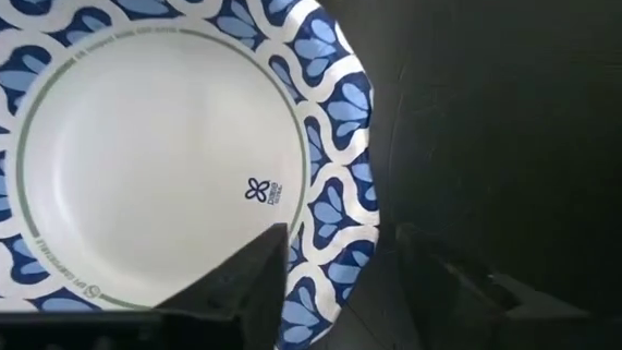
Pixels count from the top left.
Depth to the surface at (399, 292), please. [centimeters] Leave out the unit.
18.4
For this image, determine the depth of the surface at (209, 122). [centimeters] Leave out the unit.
17.6
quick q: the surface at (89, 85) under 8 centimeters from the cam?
No.
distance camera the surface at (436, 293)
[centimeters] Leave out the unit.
7.8
